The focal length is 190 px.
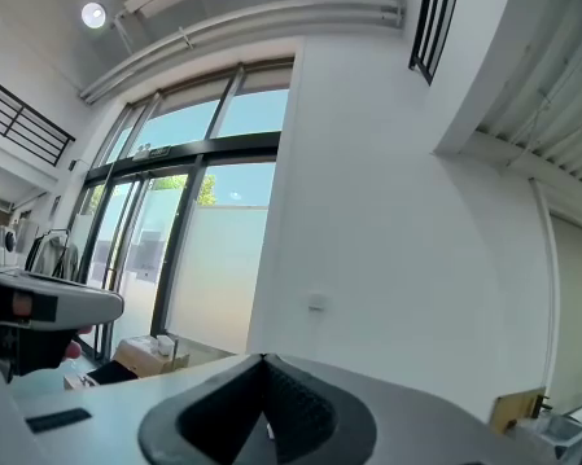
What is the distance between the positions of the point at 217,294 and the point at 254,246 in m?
0.492

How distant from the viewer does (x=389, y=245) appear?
1110mm

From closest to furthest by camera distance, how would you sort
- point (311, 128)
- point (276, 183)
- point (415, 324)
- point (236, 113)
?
1. point (415, 324)
2. point (276, 183)
3. point (311, 128)
4. point (236, 113)

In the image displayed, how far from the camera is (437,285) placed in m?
0.991

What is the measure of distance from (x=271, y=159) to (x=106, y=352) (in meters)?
2.666

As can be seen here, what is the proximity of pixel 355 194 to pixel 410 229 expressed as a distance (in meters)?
0.398

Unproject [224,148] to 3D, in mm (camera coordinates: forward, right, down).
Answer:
(1862, -645, -867)

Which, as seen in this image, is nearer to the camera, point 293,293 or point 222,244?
point 293,293

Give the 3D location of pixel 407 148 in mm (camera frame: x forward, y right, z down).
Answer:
(1329, 860, -633)

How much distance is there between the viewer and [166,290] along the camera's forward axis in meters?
1.462

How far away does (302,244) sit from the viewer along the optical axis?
117.5cm

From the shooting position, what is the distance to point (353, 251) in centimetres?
112.4

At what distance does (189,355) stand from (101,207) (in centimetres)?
249.5

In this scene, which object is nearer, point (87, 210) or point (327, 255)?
point (327, 255)

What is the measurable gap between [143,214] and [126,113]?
3023mm

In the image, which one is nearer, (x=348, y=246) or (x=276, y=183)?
(x=348, y=246)

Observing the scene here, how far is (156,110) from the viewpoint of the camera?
266.2 cm

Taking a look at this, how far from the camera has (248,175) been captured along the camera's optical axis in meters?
1.837

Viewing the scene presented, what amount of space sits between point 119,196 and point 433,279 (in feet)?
11.098

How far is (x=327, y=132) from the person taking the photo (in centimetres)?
145.2

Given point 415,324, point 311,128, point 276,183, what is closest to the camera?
point 415,324

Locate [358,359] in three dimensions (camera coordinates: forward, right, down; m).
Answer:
(0.903, 0.381, 0.668)

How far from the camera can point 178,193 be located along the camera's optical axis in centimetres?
188.4
